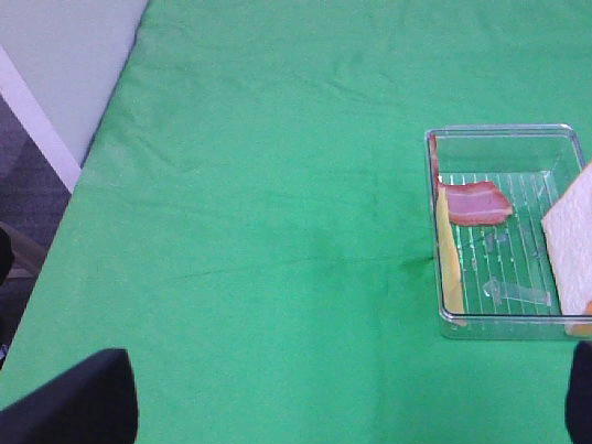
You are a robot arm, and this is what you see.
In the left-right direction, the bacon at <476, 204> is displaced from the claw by 4.7 inches to the right.
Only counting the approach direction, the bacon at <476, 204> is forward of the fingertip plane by 14.6 inches.
